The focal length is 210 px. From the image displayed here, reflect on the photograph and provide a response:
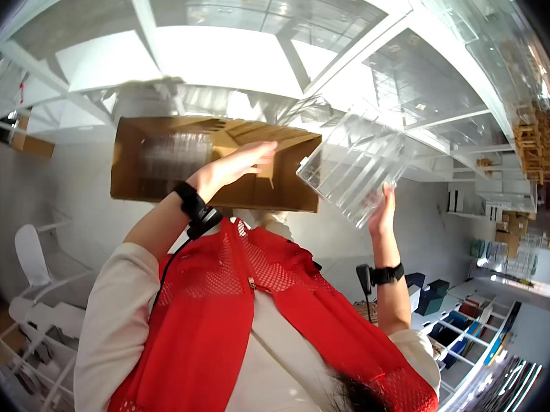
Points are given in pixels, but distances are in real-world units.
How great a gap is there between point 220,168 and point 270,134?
0.627m

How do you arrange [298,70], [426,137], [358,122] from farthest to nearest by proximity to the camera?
[358,122], [426,137], [298,70]

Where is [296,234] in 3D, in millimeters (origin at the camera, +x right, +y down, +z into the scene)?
(139, 184, 1368)

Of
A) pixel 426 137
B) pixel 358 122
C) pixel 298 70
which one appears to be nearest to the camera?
pixel 298 70

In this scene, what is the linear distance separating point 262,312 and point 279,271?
12.8cm

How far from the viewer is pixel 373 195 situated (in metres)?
0.492

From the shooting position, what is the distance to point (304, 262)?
1.421ft

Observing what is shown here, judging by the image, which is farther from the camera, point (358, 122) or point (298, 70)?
point (358, 122)

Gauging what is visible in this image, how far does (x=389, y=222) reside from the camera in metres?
0.388

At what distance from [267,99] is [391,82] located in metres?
0.536

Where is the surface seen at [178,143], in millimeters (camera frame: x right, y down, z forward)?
(-478, -312, 938)

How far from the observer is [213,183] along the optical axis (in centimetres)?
33.2

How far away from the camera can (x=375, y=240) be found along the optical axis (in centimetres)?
41.6

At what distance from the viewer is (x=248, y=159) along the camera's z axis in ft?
1.154

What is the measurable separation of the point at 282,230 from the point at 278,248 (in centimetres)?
37.1

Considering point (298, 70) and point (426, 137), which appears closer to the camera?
point (298, 70)

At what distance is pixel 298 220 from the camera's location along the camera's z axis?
1294 mm

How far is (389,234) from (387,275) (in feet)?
0.276

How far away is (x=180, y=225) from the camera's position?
0.309 meters

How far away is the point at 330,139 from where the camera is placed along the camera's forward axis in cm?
133.1

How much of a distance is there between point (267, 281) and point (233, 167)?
0.194 m

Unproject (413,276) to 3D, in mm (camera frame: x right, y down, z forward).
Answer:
(1337, 670, 1627)
